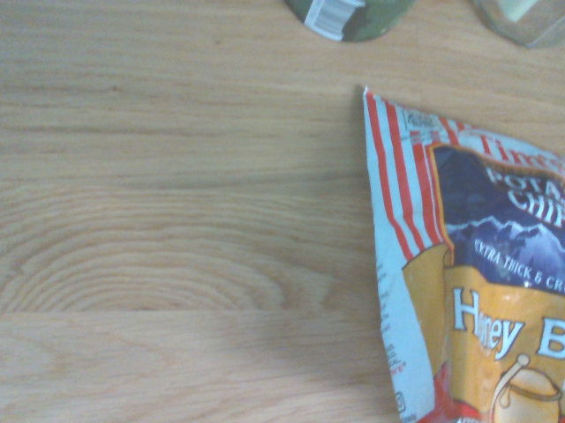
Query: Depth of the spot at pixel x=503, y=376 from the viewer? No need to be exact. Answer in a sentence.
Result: The spot at pixel x=503, y=376 is at a depth of 17 centimeters.
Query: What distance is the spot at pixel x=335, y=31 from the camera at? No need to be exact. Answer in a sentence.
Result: The range from the camera to the spot at pixel x=335, y=31 is 25 centimeters.
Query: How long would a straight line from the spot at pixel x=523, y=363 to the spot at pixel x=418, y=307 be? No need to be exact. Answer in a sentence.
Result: Going straight from the spot at pixel x=523, y=363 to the spot at pixel x=418, y=307 covers 4 centimeters.
